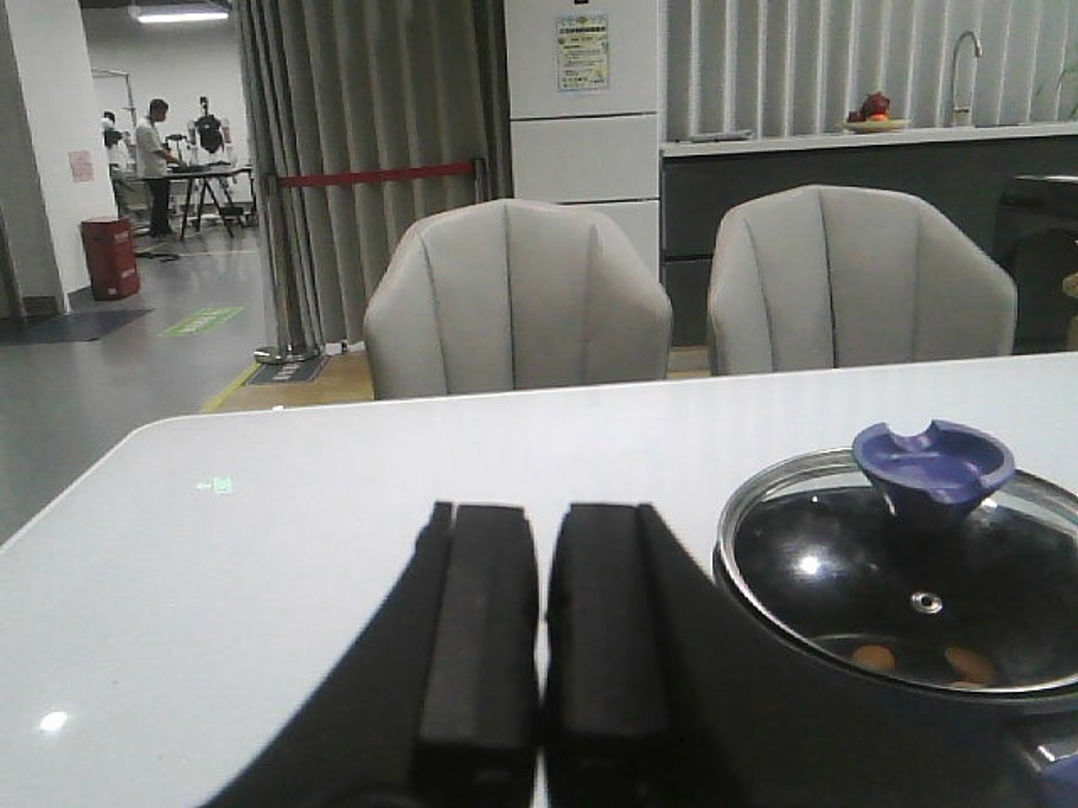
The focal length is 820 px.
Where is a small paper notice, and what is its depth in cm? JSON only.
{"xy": [581, 32], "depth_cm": 302.3}
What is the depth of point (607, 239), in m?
1.34
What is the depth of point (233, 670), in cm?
44.9
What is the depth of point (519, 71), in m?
3.07
